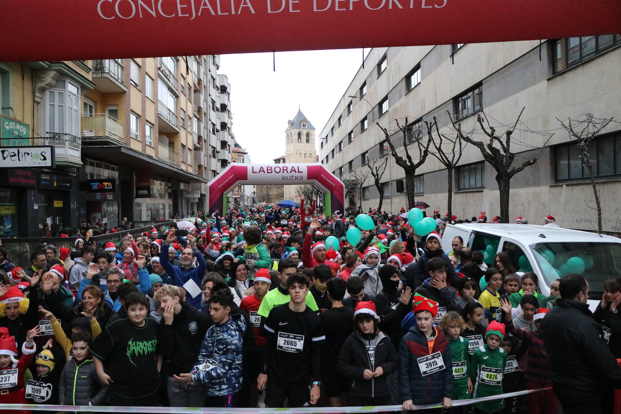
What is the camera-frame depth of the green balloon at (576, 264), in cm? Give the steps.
Opposite edges: (565, 265), (585, 265)
Actual span parallel to the image plane ≈ 27.0 cm
Apparent span = 585 - 565 = 20 px
Focal length ≈ 440 px
Distance from the camera = focal length · actual span / apparent span = 440 · 27.0 / 20 = 594.0 cm
